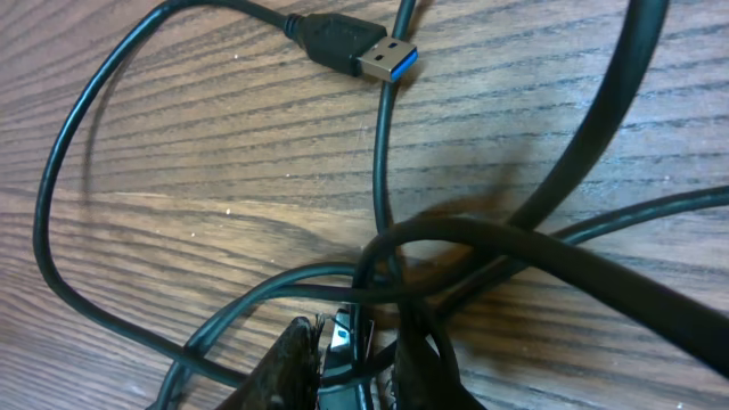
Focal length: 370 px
What tool-frame translation puts the tip on the USB plug at (345, 41) in millimeters?
Answer: Looks like 5 millimeters left, 69 millimeters up and 50 millimeters forward.
